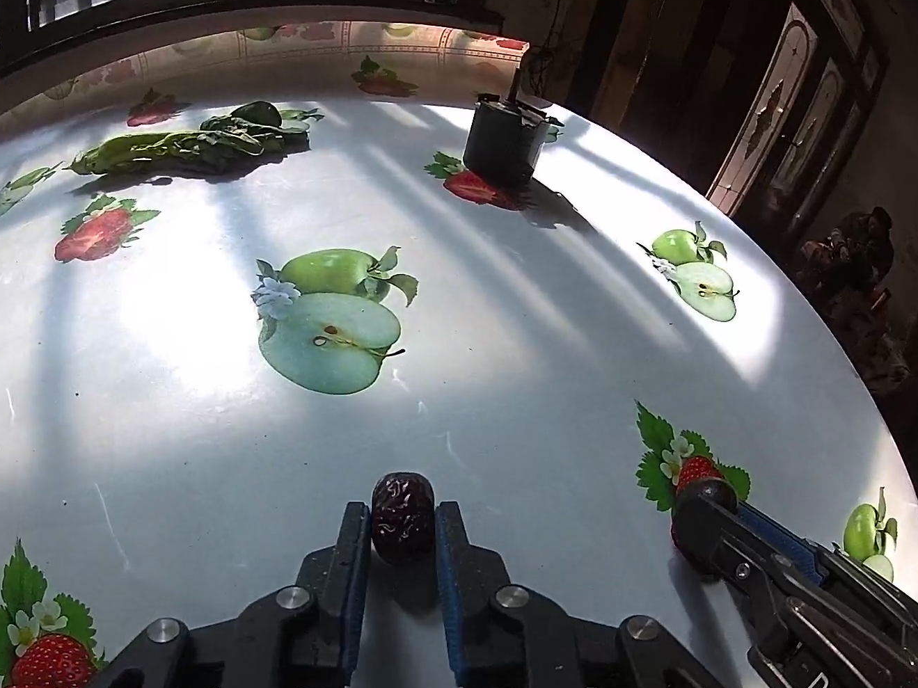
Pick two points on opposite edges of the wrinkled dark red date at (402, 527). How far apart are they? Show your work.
Physical size: about 2.9 cm
Edge pixels: (402, 472), (402, 565)
Apparent size = 565 - 472 = 93 px
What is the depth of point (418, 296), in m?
0.196
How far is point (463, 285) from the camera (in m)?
0.206
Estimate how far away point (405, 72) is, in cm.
41.1
